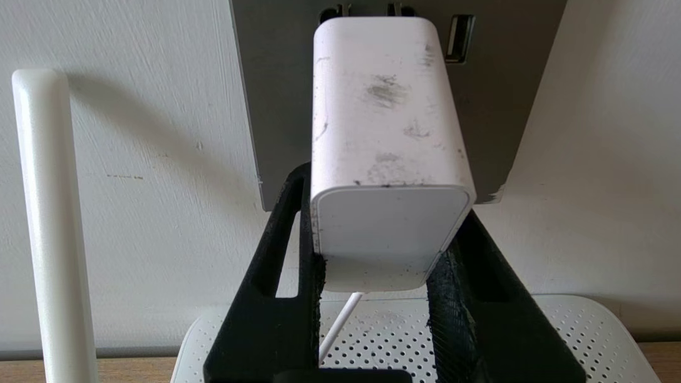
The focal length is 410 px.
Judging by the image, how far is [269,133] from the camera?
127mm

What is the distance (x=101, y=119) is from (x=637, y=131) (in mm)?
184

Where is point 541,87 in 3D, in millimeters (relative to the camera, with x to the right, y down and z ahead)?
(64, -33, 131)

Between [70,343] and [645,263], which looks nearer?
[70,343]

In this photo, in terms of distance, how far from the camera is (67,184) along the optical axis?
0.12m

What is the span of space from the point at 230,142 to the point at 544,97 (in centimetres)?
10.6

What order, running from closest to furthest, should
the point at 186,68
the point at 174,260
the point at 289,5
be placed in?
the point at 289,5
the point at 186,68
the point at 174,260

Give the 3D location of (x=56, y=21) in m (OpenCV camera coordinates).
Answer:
(-0.080, -0.048, 0.112)

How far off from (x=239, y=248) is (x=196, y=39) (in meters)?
0.09

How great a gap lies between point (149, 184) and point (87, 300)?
1.78 inches

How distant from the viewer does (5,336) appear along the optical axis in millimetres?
213

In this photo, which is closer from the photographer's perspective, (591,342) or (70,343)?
(70,343)

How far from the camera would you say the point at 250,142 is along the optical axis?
0.14 meters

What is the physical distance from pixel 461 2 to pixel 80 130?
0.413ft

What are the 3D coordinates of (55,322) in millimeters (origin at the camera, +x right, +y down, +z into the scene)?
(-89, 41, 124)

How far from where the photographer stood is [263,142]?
0.13m

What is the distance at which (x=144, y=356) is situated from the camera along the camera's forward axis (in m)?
0.23

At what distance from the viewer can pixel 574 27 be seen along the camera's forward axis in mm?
118

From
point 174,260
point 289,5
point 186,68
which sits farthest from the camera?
point 174,260

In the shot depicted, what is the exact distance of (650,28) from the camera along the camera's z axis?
12.0 cm

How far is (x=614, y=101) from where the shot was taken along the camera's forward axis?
0.443 ft

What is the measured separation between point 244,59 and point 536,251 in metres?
0.15
